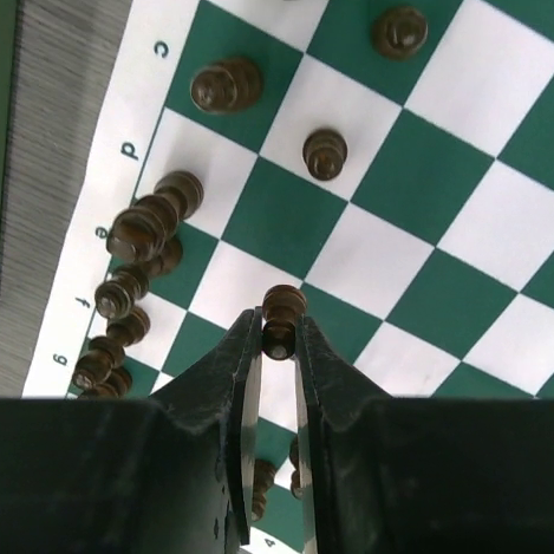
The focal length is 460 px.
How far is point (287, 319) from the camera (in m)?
0.14
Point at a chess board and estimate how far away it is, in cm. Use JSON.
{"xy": [477, 258], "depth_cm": 17.2}
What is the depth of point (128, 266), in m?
0.16
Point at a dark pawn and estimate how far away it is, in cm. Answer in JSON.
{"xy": [228, 86], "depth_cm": 12.4}
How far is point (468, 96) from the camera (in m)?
0.15
